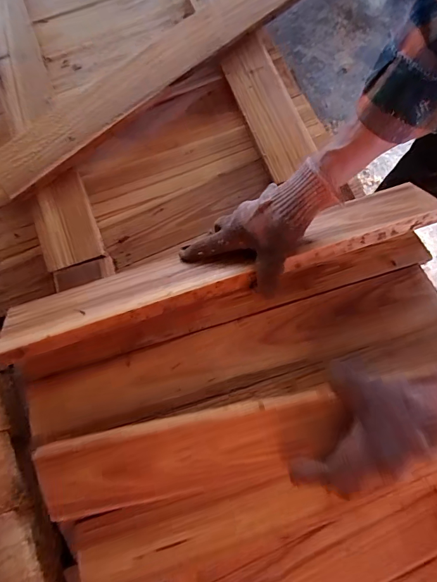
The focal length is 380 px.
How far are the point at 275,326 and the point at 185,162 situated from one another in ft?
0.85

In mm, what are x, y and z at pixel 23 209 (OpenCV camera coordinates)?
(-255, -108, 508)

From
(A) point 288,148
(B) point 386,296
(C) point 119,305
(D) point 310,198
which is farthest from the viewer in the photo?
(A) point 288,148

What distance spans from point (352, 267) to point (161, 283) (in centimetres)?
22.2

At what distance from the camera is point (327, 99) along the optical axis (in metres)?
1.11

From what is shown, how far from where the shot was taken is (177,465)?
0.38m

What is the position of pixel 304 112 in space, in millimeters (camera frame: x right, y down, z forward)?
(125, -259, 536)

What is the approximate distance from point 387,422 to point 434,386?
0.05 m

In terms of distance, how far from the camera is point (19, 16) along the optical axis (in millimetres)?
576

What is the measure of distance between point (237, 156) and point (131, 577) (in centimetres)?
49.2

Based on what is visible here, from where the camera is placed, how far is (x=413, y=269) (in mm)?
448

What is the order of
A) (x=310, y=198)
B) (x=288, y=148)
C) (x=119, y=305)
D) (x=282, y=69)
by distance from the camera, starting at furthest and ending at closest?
(x=282, y=69)
(x=288, y=148)
(x=119, y=305)
(x=310, y=198)

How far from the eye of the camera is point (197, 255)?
0.43m

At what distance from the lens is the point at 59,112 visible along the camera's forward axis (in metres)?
0.52

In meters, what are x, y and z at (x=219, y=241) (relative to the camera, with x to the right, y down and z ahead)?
(0.001, -0.054, 0.411)

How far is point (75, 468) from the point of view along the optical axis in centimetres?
37.7

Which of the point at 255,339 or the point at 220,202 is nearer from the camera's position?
the point at 255,339

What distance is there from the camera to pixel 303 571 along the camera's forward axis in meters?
0.42

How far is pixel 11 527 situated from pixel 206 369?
0.23 meters

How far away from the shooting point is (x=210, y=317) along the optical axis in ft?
1.44

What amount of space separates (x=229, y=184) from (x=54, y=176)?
22.9cm

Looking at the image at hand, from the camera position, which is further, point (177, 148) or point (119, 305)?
point (177, 148)
